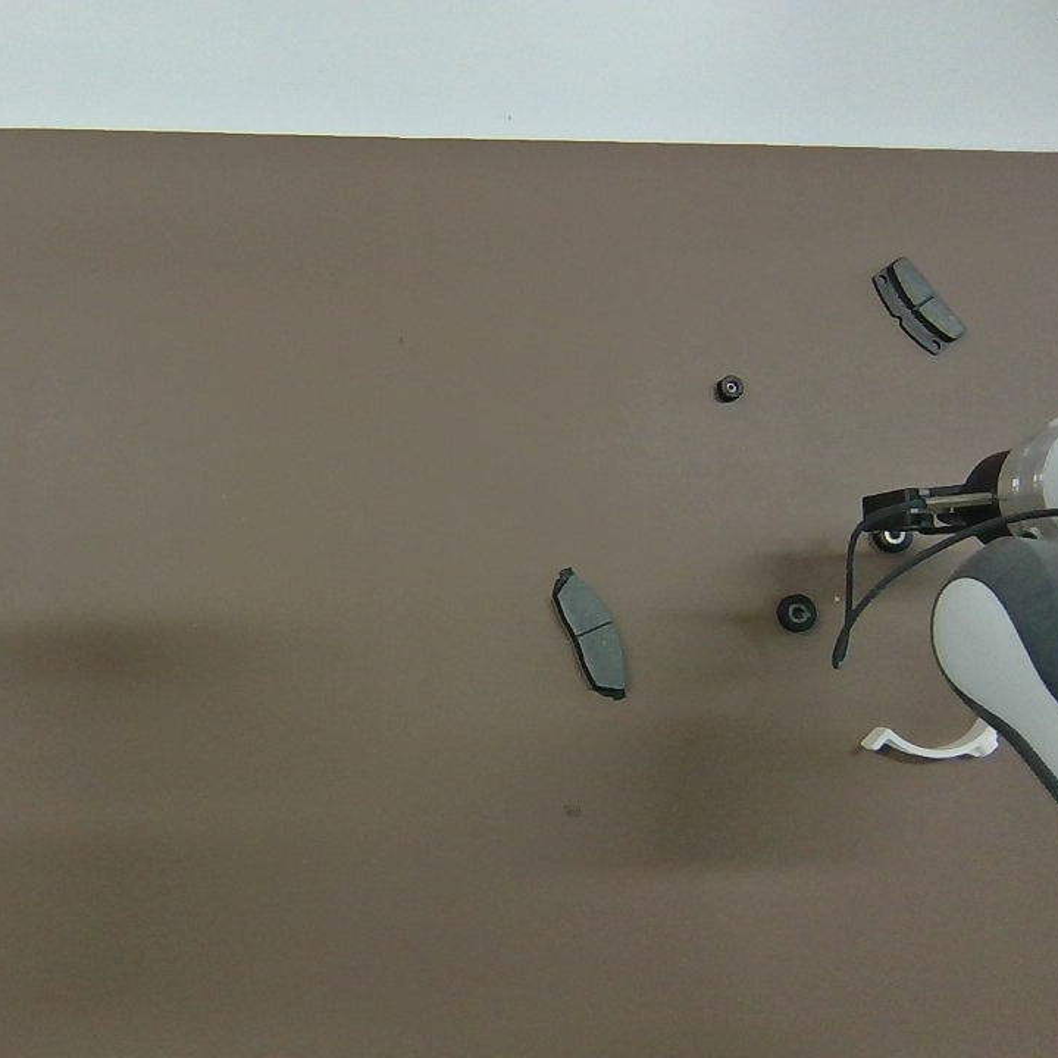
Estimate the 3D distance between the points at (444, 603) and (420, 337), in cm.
23.9
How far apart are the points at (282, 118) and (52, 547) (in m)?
0.447
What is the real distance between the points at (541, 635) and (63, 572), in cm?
41.6
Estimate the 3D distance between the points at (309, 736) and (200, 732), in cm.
9.2
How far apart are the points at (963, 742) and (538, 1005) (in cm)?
42.2
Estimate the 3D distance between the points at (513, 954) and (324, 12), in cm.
87.0
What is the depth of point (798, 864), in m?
0.848
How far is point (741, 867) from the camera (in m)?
0.848
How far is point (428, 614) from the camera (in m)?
0.871
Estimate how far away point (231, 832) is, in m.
0.848
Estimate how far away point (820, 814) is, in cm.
85.2
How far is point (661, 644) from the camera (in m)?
0.867
